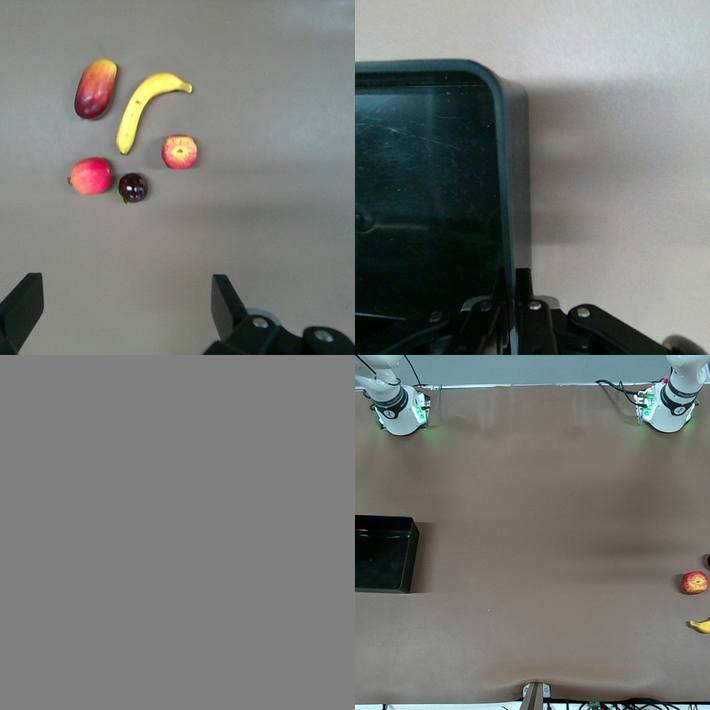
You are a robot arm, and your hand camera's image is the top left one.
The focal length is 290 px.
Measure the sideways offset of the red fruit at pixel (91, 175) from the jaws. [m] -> Best guess: 0.093 m to the left.
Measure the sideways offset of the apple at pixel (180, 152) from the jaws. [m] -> Best guess: 0.075 m to the right.
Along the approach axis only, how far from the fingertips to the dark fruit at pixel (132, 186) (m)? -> Approximately 0.397 m.
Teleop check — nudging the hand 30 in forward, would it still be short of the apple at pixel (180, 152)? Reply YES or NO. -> NO
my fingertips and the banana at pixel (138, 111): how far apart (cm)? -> approx 44.0 cm
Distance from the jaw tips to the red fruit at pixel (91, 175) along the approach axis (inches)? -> Roughly 15.2 in ahead of the tips.
